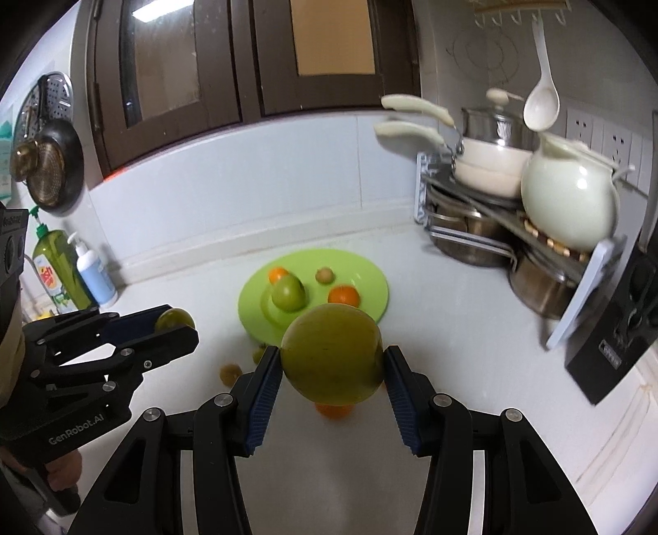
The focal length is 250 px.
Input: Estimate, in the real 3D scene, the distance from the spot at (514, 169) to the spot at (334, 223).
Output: Somewhere around 366 millimetres.
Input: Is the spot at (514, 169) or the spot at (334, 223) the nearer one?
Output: Looks like the spot at (514, 169).
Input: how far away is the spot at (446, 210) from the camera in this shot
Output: Close to 399 millimetres.
